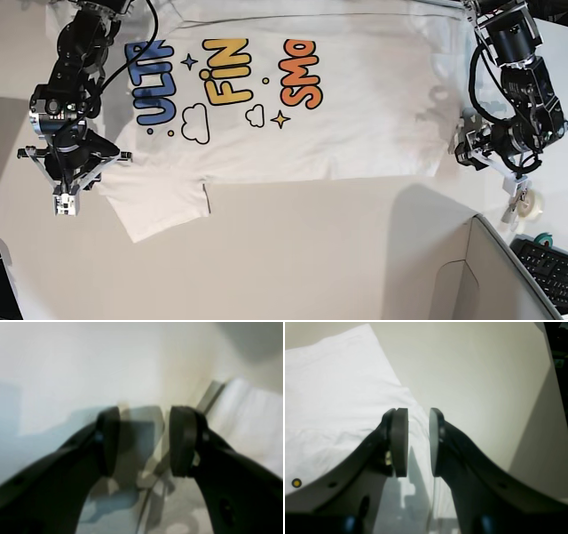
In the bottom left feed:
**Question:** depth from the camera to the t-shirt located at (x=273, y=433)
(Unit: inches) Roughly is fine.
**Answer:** 6

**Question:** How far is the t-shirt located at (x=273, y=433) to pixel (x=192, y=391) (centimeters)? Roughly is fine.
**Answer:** 11

